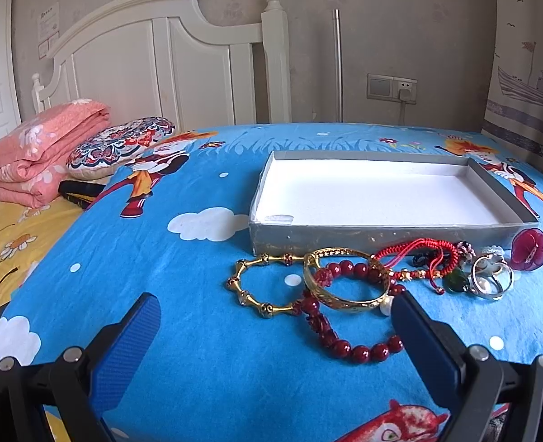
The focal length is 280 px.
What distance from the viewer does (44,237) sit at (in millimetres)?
584

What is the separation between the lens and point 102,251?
24.6 cm

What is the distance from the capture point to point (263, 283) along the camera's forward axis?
0.20 m

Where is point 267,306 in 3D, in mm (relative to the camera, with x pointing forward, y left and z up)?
(177, 3, -56)

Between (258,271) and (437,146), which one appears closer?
(258,271)

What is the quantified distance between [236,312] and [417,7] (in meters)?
0.99

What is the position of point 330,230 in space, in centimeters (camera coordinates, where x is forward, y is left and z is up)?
(20.5, -4.4, -0.7)

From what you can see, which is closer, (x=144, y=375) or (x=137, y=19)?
(x=144, y=375)

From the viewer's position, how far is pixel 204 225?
275 mm

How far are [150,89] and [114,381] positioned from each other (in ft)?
3.72

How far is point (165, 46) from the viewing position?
0.84m

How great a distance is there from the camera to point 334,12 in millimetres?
636

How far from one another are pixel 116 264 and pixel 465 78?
3.453ft

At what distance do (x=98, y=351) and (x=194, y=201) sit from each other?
0.854 feet

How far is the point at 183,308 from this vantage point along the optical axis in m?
0.19

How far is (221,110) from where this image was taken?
93.5 centimetres

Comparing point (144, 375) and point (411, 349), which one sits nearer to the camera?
point (411, 349)

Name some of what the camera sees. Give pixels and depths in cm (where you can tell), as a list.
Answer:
- folded pink blanket (42, 150): 70.8 cm
- patterned cushion (119, 143): 65.3 cm
- gold bangle (344, 304)
- maroon flower brooch (530, 250)
- gold link bracelet (248, 288)
- blue cartoon cloth (196, 349): 15.8 cm
